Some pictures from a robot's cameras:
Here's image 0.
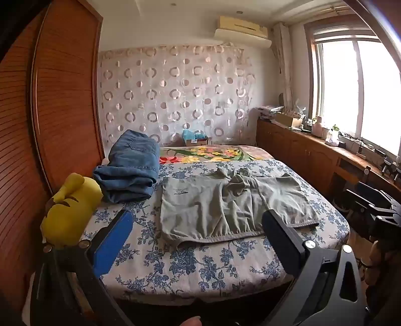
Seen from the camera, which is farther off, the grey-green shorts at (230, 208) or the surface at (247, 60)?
The surface at (247, 60) is more distant.
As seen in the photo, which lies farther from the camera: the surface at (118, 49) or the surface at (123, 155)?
the surface at (118, 49)
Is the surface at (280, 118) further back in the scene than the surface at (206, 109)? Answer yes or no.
no
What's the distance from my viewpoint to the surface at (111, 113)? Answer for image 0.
Estimated at 6.5 ft.
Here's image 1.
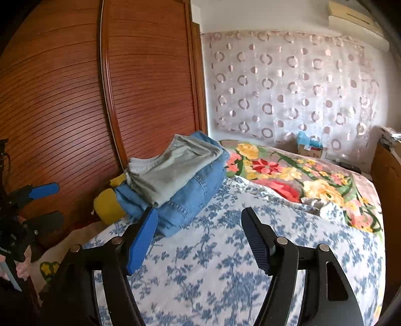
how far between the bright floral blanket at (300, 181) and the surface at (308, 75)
About 4.4 ft, straight-line.
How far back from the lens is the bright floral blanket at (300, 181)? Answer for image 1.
2.9 ft, roughly.
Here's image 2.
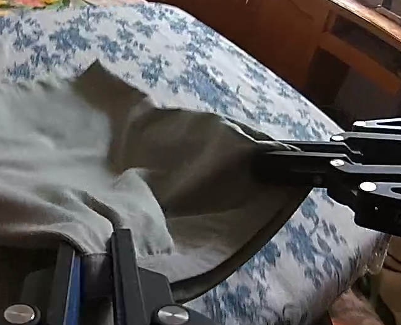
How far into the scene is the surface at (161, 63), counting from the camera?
The depth is 1.5 ft.
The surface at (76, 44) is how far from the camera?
1.5 ft.
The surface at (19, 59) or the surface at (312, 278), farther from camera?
That would be the surface at (19, 59).
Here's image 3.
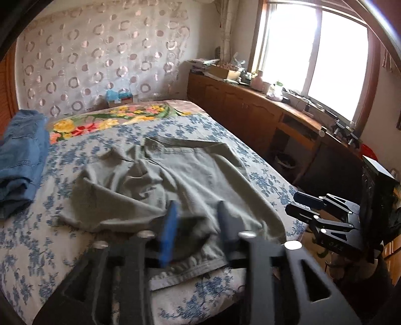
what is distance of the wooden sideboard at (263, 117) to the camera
It's about 4.5 ft away.
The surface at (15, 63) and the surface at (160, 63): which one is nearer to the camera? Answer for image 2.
The surface at (15, 63) is nearer.
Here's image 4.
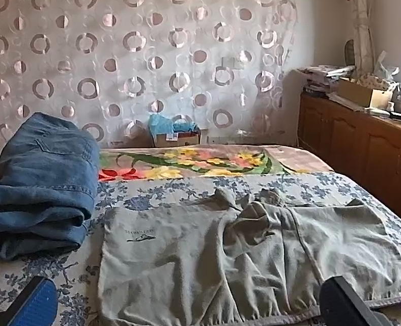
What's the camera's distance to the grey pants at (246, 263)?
That's 1.1 ft.
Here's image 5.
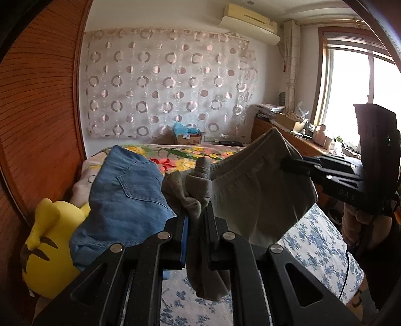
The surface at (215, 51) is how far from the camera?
It's about 5.3 ft away.
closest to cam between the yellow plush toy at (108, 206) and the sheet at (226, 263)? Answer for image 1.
The sheet, it seems.
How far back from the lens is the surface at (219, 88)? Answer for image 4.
7.7 ft.
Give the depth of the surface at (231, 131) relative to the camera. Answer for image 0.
Somewhere near 7.8 ft.
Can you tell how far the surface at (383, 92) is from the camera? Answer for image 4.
Estimated at 6.0 ft.
